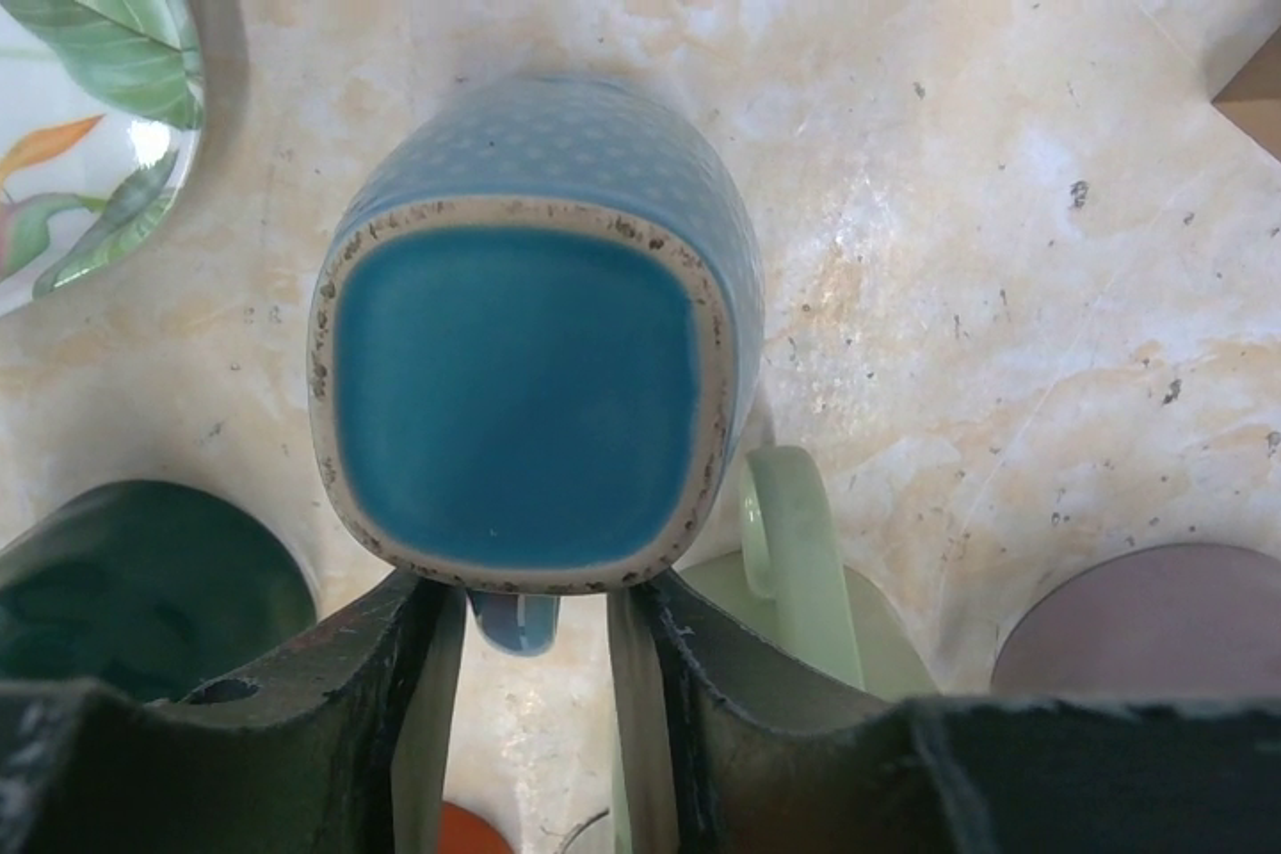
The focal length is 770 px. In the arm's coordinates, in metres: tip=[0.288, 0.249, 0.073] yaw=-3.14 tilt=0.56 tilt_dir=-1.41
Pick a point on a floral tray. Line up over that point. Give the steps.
Floral tray: pixel (2, 114)
Going straight down, the gripper lands at: (535, 538)
Error right in the picture ≈ -0.132 m
Error up in the picture ≈ 0.080 m
Picture right, in the arm's axes = (cos(yaw), sin(yaw)) = (cos(-3.14), sin(-3.14)) = (-1.000, -0.002)
Picture up, in the arm's axes = (-sin(yaw), cos(yaw)) = (0.002, -1.000)
Move = error right · picture right + error up · picture up = -0.132 · (-1.000, -0.002) + 0.080 · (0.002, -1.000) = (0.132, -0.080) m
Target = tip + move = (0.288, 0.249) + (0.132, -0.080) = (0.420, 0.169) m
Length of the move = √(0.132² + (-0.080)²) = 0.154 m
Lined up to begin with (within 0.02 m)? 0.154 ≥ 0.02, so no
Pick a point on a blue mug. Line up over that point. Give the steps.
Blue mug: pixel (536, 321)
Going straight down, the gripper lands at: (535, 538)
Error right in the picture ≈ 0.005 m
Error up in the picture ≈ 0.051 m
Picture right, in the arm's axes = (cos(yaw), sin(yaw)) = (cos(-3.14), sin(-3.14)) = (-1.000, -0.002)
Picture up, in the arm's axes = (-sin(yaw), cos(yaw)) = (0.002, -1.000)
Move = error right · picture right + error up · picture up = 0.005 · (-1.000, -0.002) + 0.051 · (0.002, -1.000) = (-0.005, -0.051) m
Target = tip + move = (0.288, 0.249) + (-0.005, -0.051) = (0.283, 0.198) m
Length of the move = √((-0.005)² + (-0.051)²) = 0.051 m
Lined up to begin with (within 0.02 m)? 0.051 ≥ 0.02, so no
